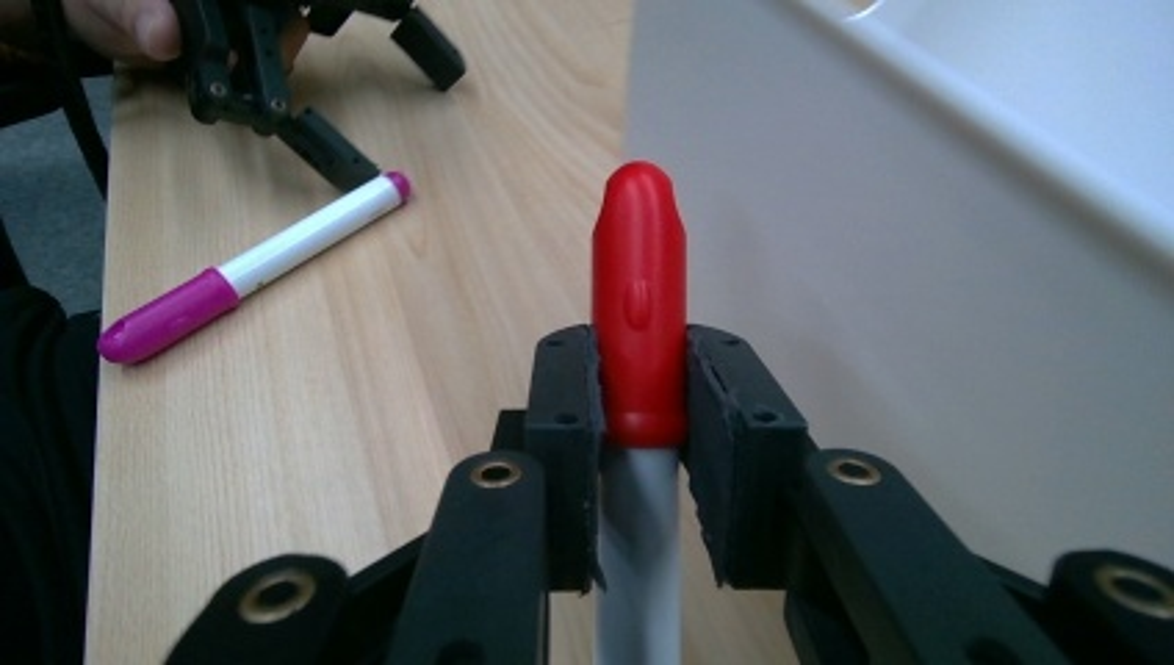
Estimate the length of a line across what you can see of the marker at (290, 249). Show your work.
Actual span ≈ 13.3 cm
Endpoints: (104, 355), (408, 183)
Span in the image = √((408 − 104)² + (355 − 183)²) = 349 px
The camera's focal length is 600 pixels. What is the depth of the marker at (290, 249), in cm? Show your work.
Distance = focal length × actual span ÷ span in the image = 600 × 13.3 ÷ 349 = 22.9 cm
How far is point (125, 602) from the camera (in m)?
0.174
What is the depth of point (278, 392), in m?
0.218
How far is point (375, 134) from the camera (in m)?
0.315
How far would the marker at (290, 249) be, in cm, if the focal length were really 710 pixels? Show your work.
Distance = focal length × actual span ÷ span in the image = 710 × 13.3 ÷ 349 = 27.1 cm
